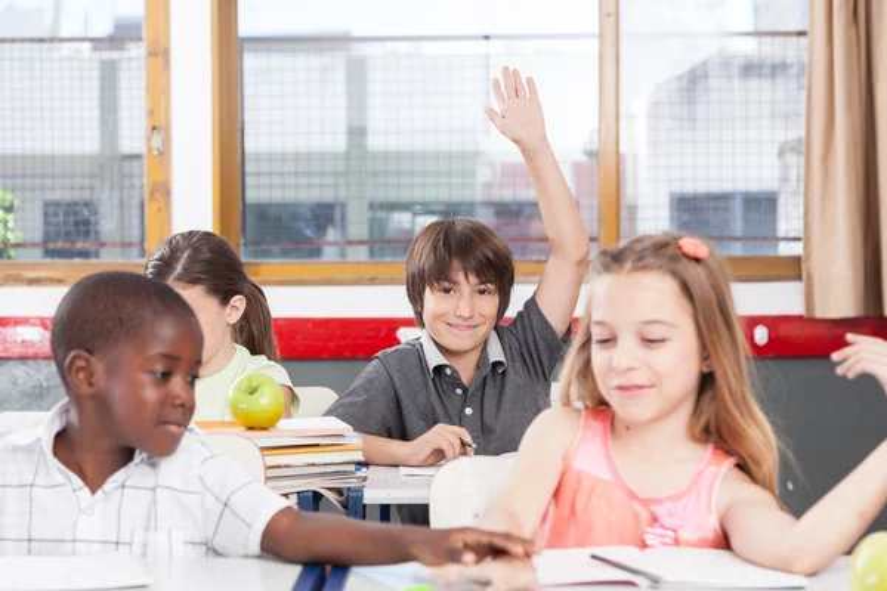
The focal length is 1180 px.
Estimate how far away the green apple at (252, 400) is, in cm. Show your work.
Endpoints: (227, 401), (286, 402)
Actual size ≈ 12.4 cm
Size in pixels = √((286 - 227)² + (402 - 401)²) = 59 px
Distance = focal length · actual size / size in pixels = 1180 · 12.4 / 59 = 248.0 cm
